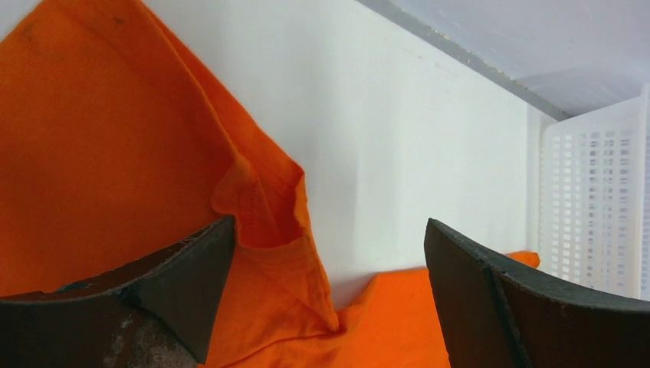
Can you measure the crumpled sleeve @ (260,207) to pixel (64,290)?
About 9.3 cm, straight-line.

Compared to the crumpled sleeve @ (260,207), how much farther from the lens is pixel (520,92)?
23.2 cm, approximately.

Depth comparison between pixel (452,336) and pixel (499,183): which is farther?
That would be pixel (499,183).

